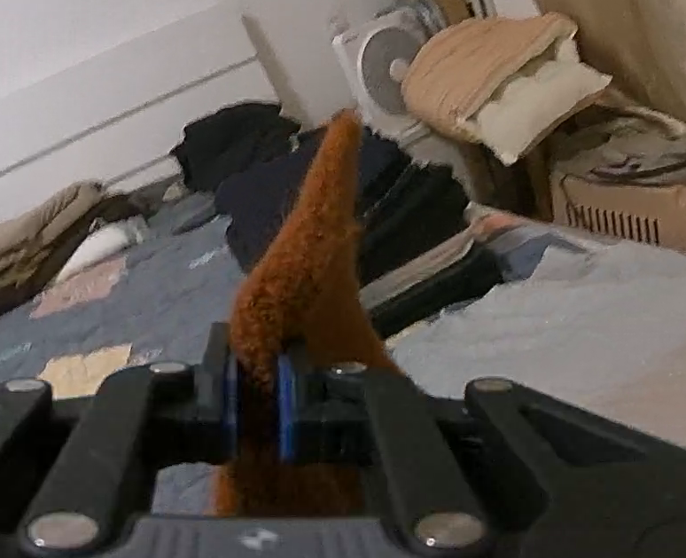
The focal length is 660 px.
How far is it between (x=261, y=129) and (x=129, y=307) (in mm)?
795

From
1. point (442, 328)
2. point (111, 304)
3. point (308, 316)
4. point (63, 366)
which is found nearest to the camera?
point (308, 316)

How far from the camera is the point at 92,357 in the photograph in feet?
3.557

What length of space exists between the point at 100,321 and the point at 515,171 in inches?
44.49

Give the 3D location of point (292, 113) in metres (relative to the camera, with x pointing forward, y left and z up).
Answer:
(2.055, 0.160, 0.528)

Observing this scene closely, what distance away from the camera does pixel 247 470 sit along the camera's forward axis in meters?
0.110

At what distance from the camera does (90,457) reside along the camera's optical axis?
0.070 meters

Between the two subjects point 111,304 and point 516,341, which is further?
point 111,304

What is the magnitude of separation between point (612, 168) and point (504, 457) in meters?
1.487

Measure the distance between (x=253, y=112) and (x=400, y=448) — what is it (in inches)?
72.79

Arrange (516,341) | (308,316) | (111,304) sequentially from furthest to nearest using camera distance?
(111,304), (516,341), (308,316)

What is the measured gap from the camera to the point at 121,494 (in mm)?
64

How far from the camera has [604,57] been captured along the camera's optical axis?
145.8 cm

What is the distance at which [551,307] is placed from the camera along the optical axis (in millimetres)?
500

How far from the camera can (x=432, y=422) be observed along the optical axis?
8.4 cm

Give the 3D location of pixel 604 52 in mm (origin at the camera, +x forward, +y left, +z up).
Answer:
(1441, -649, 519)

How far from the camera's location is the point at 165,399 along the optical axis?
0.311 feet

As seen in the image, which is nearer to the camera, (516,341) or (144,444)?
(144,444)

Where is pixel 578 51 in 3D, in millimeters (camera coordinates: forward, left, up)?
(1531, -613, 553)

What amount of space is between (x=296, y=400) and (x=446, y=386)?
0.406 m

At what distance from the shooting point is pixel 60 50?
1755mm

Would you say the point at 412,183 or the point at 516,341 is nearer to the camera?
the point at 516,341

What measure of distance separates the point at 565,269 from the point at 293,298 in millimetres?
490
